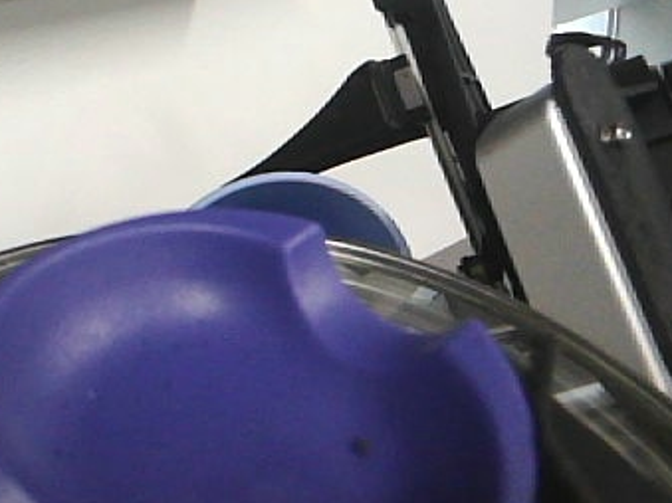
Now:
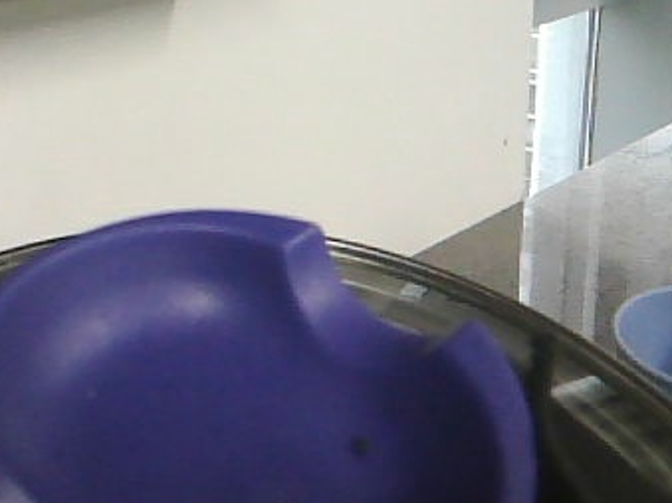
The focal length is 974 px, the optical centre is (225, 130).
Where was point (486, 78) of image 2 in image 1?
[506, 78]
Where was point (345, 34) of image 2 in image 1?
[364, 34]
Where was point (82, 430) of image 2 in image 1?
moved
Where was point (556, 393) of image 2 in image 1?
on the gripper
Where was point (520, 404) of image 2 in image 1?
on the gripper
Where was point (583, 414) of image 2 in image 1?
on the gripper
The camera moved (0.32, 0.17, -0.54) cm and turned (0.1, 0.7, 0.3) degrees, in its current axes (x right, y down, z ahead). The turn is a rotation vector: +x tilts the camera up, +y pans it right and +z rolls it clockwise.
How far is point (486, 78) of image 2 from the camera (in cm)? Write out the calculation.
Match in image 1: (506, 78)
Lens distortion: small
Corrected for the turn = (506, 78) rotated by (-0.1, -0.7, -0.3) degrees = (493, 78)
Shift in x = 493 - 486 = 7 px, too small to triangulate
Depth: about 82.4 cm
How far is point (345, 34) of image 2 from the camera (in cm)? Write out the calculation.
Match in image 1: (364, 34)
Lens distortion: small
Corrected for the turn = (364, 34) rotated by (-0.1, -0.7, -0.3) degrees = (351, 35)
Shift in x = 351 - 345 = 6 px, too small to triangulate
Depth: about 70.0 cm
